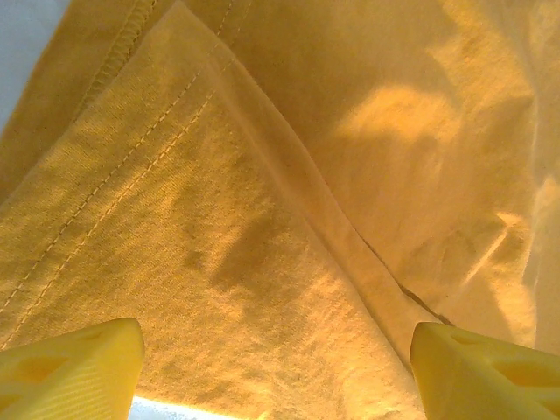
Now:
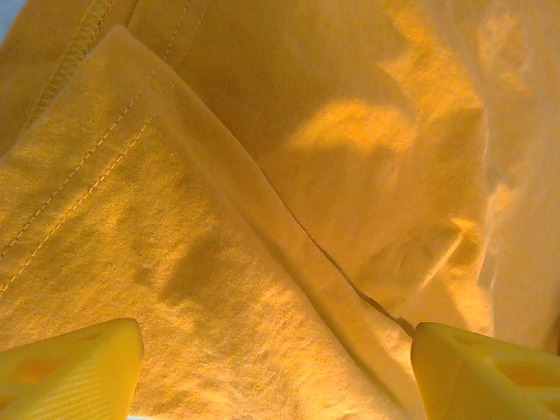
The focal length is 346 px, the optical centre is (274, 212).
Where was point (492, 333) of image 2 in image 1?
[533, 334]
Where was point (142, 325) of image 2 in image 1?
[188, 312]
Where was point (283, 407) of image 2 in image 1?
[328, 401]
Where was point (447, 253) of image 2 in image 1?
[491, 248]
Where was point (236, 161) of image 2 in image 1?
[284, 146]
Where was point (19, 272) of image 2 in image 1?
[75, 252]
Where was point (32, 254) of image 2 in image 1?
[88, 233]
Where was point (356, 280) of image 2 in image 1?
[399, 273]
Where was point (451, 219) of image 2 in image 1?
[496, 213]
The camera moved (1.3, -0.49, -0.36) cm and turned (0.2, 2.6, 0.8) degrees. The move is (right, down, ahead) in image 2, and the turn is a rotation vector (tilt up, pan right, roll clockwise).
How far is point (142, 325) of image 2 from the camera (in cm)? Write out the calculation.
In image 1: (188, 312)
Lens distortion: small
Corrected for the turn = (188, 312) rotated by (-0.2, -2.6, -0.8) degrees = (172, 316)
Shift in x = 172 - 142 = 30 px
Pixels from centre = 172 - 274 = -102 px
Depth = (focal length * move right - pixels from centre * move ahead) / shift = (346 * 1.3 - (-102) * (-0.36)) / 30 = (449.8 - 36.72) / 30 = 413.08 / 30 = 13.8 cm
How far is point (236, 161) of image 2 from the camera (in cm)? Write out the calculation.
In image 1: (284, 146)
Lens distortion: small
Corrected for the turn = (284, 146) rotated by (-0.2, -2.6, -0.8) degrees = (267, 147)
Shift in x = 267 - 236 = 31 px
Pixels from centre = 267 - 274 = -7 px
Depth = (focal length * move right - pixels from centre * move ahead) / shift = (346 * 1.3 - (-7) * (-0.36)) / 31 = (449.8 - 2.52) / 31 = 447.28 / 31 = 14.4 cm
